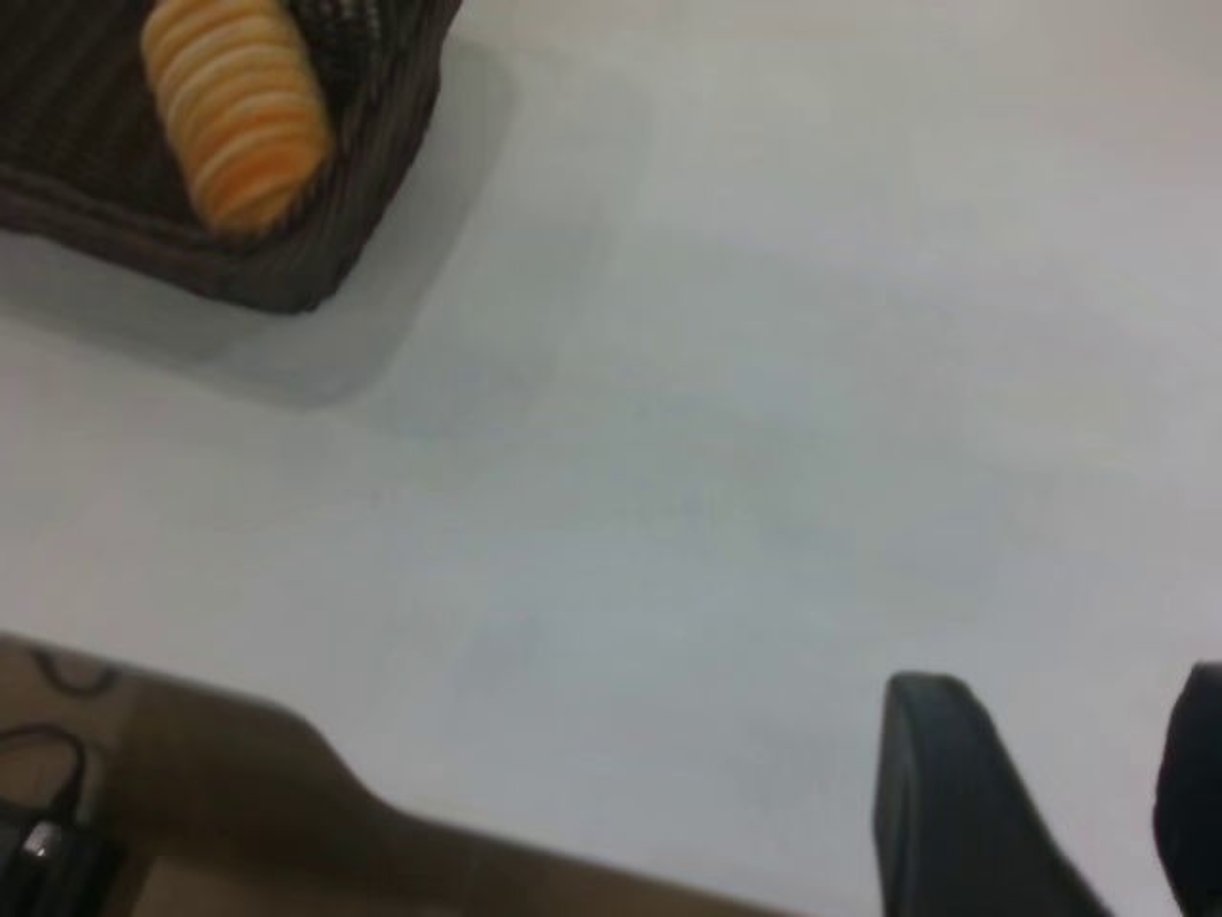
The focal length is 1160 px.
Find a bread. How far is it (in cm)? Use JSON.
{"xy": [226, 62], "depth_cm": 44.8}
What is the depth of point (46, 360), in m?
0.471
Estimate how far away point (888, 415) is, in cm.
46.5
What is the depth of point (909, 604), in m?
0.432
